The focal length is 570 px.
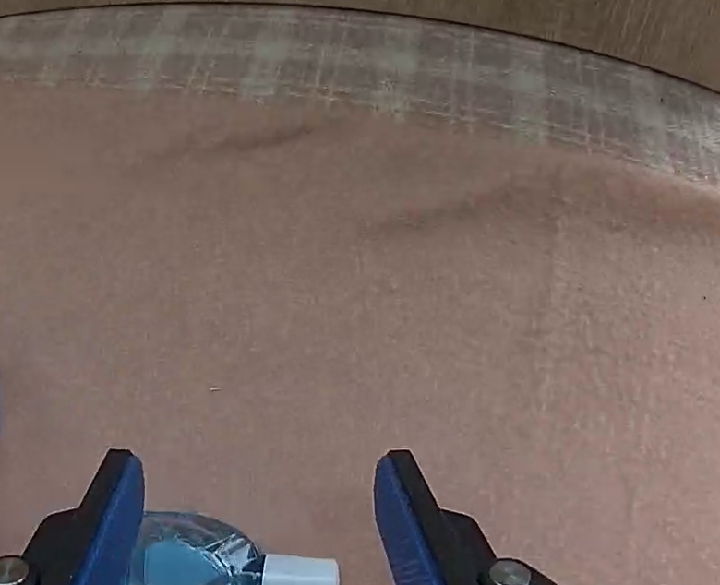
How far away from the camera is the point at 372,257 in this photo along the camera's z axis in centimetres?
16.0

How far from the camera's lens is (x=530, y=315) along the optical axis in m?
0.152

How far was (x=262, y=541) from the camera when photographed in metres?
0.129

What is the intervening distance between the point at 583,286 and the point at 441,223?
4.5 cm

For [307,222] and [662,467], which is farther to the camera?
[307,222]

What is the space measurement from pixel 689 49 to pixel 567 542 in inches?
7.11

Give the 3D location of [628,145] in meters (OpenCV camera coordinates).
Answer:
(0.094, -0.050, 0.177)

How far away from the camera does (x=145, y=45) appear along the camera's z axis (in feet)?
0.661

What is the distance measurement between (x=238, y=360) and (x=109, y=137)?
0.098 m

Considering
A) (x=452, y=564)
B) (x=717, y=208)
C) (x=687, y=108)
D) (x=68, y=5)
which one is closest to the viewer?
(x=452, y=564)

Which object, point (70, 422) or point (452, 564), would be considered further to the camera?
point (70, 422)

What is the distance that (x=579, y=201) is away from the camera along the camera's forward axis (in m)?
0.166

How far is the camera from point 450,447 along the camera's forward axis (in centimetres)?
13.9

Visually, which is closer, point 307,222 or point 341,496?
point 341,496

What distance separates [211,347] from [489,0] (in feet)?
0.521

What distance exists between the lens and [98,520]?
0.267 ft

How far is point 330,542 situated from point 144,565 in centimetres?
4.5

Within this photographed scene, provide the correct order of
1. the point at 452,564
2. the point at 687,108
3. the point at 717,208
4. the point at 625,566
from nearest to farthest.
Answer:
the point at 452,564
the point at 625,566
the point at 717,208
the point at 687,108

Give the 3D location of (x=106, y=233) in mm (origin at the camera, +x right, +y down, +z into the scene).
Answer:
(-79, -19, 165)

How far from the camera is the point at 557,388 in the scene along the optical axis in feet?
0.473

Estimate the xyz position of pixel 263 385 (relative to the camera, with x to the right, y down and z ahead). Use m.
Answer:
(-0.025, 0.024, 0.145)

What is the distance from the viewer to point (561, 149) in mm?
174

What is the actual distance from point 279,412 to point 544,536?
0.076 m
